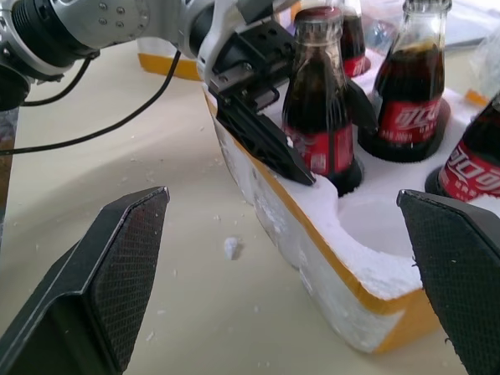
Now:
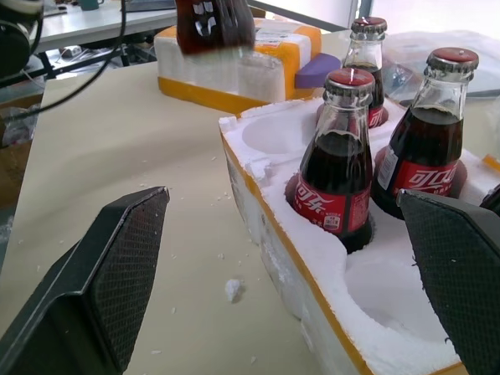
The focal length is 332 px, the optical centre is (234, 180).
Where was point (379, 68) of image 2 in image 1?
[359, 16]
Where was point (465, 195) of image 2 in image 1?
[449, 130]
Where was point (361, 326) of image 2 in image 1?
[355, 254]
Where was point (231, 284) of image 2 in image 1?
[229, 242]
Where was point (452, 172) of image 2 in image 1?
[436, 109]
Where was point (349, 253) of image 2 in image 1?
[340, 195]
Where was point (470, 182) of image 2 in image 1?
[453, 117]
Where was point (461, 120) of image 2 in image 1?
[441, 53]
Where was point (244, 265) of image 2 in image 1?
[241, 225]
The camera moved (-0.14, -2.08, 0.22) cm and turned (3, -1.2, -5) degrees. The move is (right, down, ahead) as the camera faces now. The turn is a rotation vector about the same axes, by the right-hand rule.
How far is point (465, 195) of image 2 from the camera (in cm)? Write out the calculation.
Match in image 1: (449, 130)
Lens distortion: small
With the camera's turn undone = (449, 130) rotated by (-3, 1.2, 5) degrees = (461, 166)
Shift in y = 166 - 195 = -29 px
Pixels from centre = 166 - 180 = -14 px
Depth = (focal length * move down - pixels from centre * move ahead) / shift = (332 * (-2.08) - (-14) * 0.22) / (-29) = (-690.56 - (-3.08)) / (-29) = -687.48 / (-29) = 23.7 cm
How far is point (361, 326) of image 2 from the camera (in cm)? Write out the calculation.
Match in image 1: (355, 254)
Lens distortion: small
With the camera's turn undone = (355, 254) rotated by (-3, 1.2, 5) degrees = (357, 284)
Shift in y = 284 - 326 = -42 px
Pixels from centre = 284 - 180 = 104 px
Depth = (focal length * move down - pixels from centre * move ahead) / shift = (332 * (-2.08) - 104 * 0.22) / (-42) = (-690.56 - 22.88) / (-42) = -713.44 / (-42) = 17.0 cm
